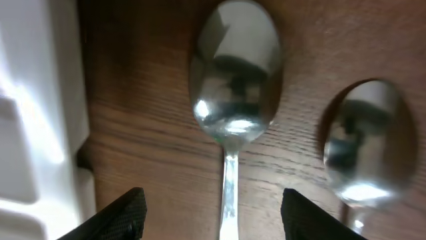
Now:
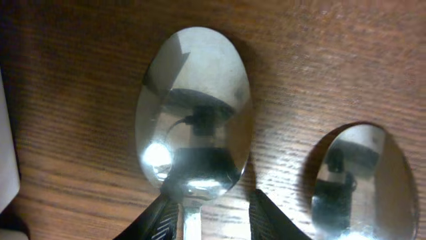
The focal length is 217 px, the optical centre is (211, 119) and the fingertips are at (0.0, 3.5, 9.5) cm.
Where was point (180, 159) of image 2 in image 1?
[222, 112]
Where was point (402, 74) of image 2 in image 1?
[411, 36]
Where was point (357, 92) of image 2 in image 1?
[371, 52]
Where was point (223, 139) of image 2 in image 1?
[257, 96]
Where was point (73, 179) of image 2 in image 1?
[128, 127]
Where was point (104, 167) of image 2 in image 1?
[154, 116]
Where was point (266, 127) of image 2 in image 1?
[290, 84]
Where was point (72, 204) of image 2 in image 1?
[126, 147]
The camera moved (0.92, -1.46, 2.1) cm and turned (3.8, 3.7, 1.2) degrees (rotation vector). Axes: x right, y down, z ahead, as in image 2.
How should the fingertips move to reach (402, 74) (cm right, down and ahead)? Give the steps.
In image 1: (411, 36)
Lens distortion: small
Without the rotation = (411, 36) rotated by (-3.8, -3.7, -1.2) degrees = (381, 52)
Shift in y = 52 - 74 = -22 px
Pixels from centre = 52 - 119 = -67 px
Depth = (focal length * move down - pixels from centre * move ahead) / shift = (217 * (-1.46) - (-67) * 2.1) / (-22) = (-316.82 - (-140.7)) / (-22) = -176.12 / (-22) = 8.0 cm
Right of the camera ≈ 7.2 cm
Down from the camera ≈ -1.7 cm
Offset = (right, down, depth) - fingertips = (7.2, -1.7, 8.0) - (0.0, 3.5, 9.5) = (7.2, -5.2, -1.5) cm
Between the fingers? no
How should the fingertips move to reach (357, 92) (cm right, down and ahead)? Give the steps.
In image 1: (371, 52)
Lens distortion: small
Without the rotation = (371, 52) rotated by (-3.8, -3.7, -1.2) degrees = (347, 67)
Shift in y = 67 - 92 = -25 px
Pixels from centre = 67 - 119 = -52 px
Depth = (focal length * move down - pixels from centre * move ahead) / shift = (217 * (-1.46) - (-52) * 2.1) / (-25) = (-316.82 - (-109.2)) / (-25) = -207.62 / (-25) = 8.3 cm
Right of the camera = (x - centre x) * depth / focal length = (357 - 211) * 8.3 / 217 = 5.6 cm
Down from the camera = (y - centre y) * depth / focal length = (92 - 119) * 8.3 / 217 = -1.0 cm
Offset = (right, down, depth) - fingertips = (5.6, -1.0, 8.3) - (0.0, 3.5, 9.5) = (5.6, -4.5, -1.2) cm
Between the fingers? no
